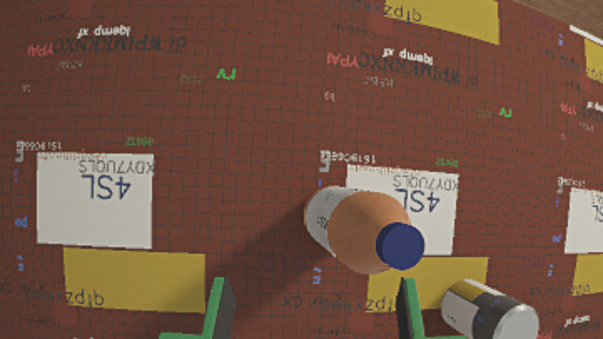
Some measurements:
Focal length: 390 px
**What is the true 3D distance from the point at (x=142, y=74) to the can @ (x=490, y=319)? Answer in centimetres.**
45.3

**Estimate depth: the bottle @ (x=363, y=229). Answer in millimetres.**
269

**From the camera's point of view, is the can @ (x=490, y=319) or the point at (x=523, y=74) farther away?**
point at (x=523, y=74)

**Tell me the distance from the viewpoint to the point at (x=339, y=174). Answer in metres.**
0.433

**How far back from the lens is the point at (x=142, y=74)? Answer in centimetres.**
39.9

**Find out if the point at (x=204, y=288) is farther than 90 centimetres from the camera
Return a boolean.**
False

